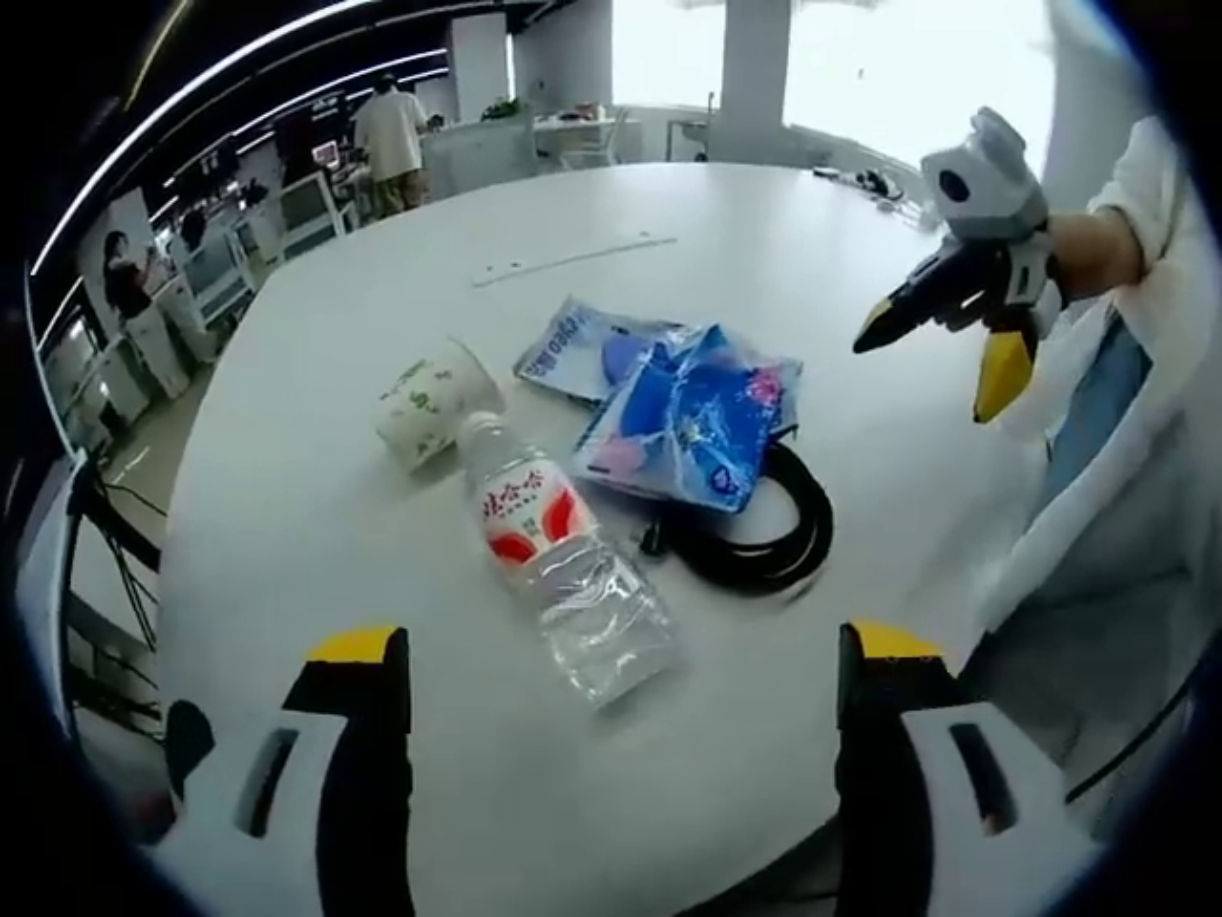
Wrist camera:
| the small blue packet at (707, 444) z distance from camera | 0.235 metres |
| the paper cup at (443, 386) z distance from camera | 0.235 metres |
| the small blue packet at (707, 444) physical width | 0.107 metres |
